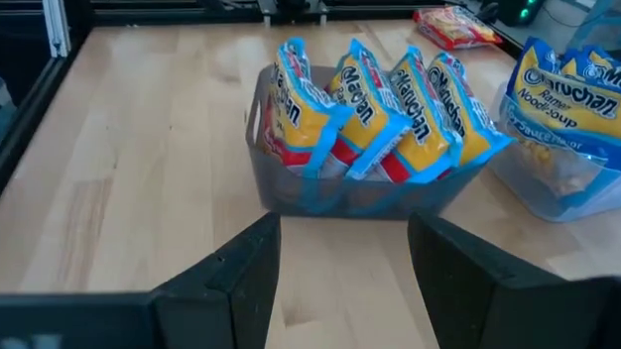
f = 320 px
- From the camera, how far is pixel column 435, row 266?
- About 8.6 centimetres
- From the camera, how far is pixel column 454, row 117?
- About 25.2 centimetres
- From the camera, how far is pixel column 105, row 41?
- About 50.8 centimetres
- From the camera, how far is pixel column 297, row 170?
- About 25.7 centimetres
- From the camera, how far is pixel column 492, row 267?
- About 6.7 centimetres
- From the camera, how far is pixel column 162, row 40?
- About 52.1 centimetres
